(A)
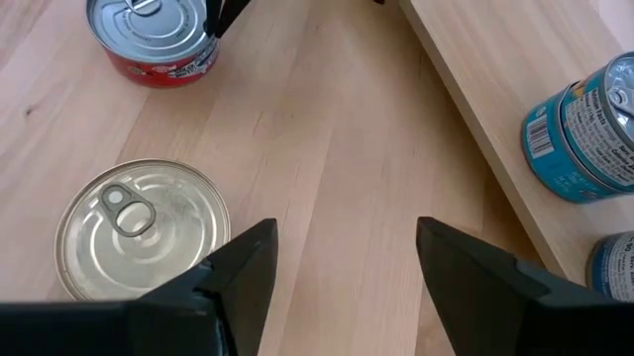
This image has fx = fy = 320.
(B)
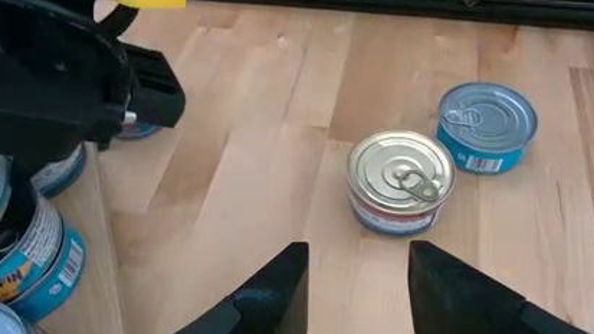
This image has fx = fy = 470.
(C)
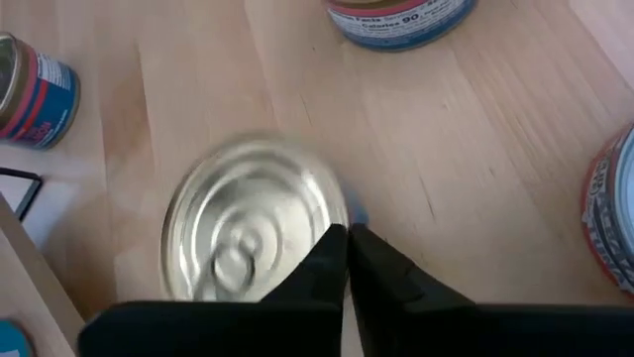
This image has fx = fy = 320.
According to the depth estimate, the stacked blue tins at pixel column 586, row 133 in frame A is 0.194 m from the camera.
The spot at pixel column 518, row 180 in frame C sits 0.126 m from the camera.
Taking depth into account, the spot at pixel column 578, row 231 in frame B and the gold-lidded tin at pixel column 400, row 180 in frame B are 0.153 m apart.
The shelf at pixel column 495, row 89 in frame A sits 0.252 m from the camera.
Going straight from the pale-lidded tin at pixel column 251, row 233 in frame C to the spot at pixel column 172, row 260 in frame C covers 0.036 m.
